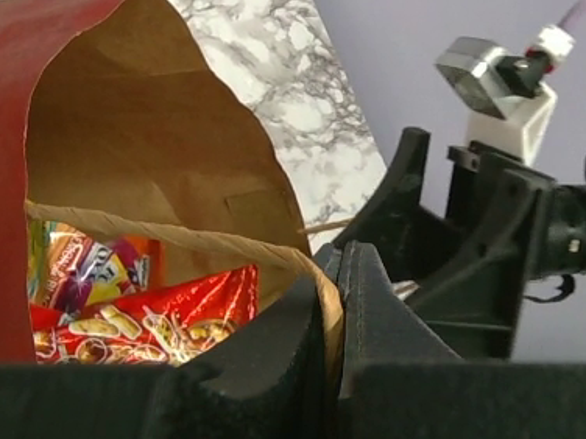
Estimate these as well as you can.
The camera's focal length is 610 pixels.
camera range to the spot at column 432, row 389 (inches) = 1.3
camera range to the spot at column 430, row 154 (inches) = 35.1
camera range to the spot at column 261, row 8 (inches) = 30.4
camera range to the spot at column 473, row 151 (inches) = 13.5
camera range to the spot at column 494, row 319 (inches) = 11.7
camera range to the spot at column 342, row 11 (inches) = 35.3
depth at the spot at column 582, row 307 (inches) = 33.6
